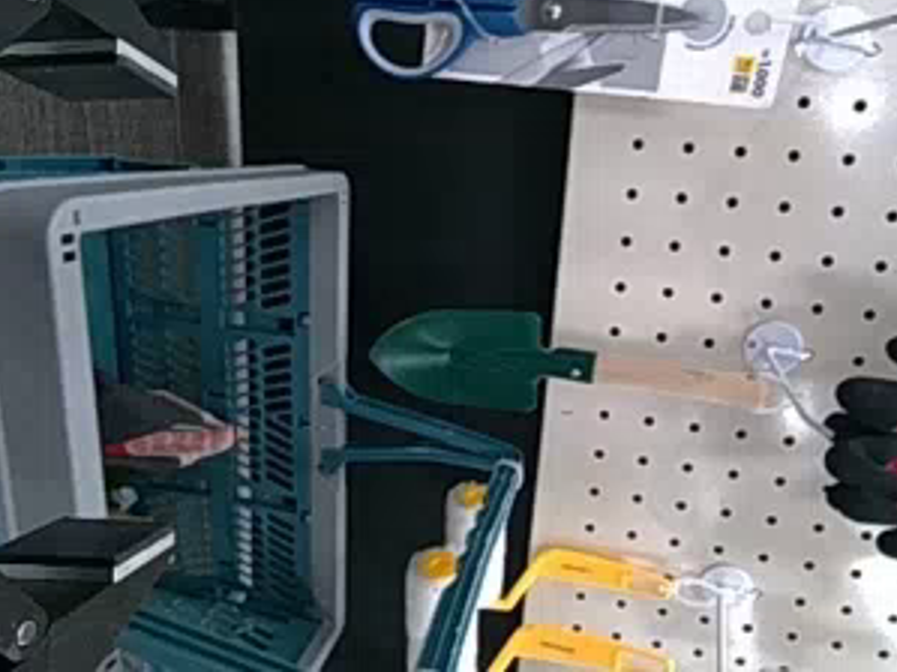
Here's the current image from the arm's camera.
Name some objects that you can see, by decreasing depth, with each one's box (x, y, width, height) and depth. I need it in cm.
- yellow handled tool: [489, 549, 186, 63], 45.7 cm
- metal pegboard hook: [675, 564, 84, 108], 44.1 cm
- metal pegboard hook: [744, 321, 90, 117], 39.2 cm
- green garden trowel: [372, 309, 408, 102], 36.4 cm

